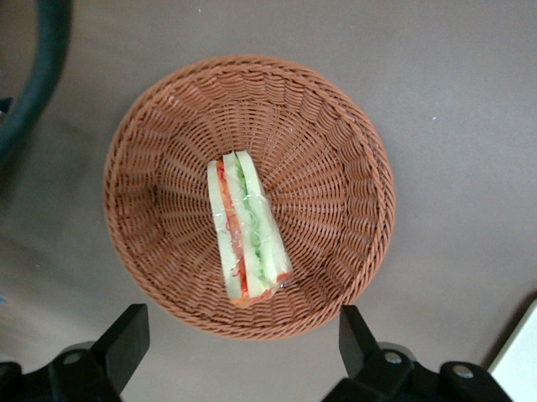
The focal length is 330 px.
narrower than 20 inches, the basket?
Yes.
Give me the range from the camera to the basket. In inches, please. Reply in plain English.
Depth: 13.0 inches.
